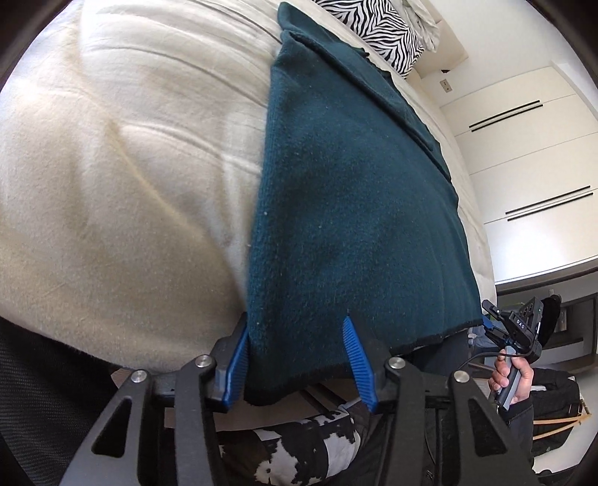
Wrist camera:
- Does this frame include the cream bed?
- Yes.
- i need the depth for the surface at (362, 283)
Report lengths in mm. Answer in a sentence.
- The camera is 146 mm from the surface at (362, 283).
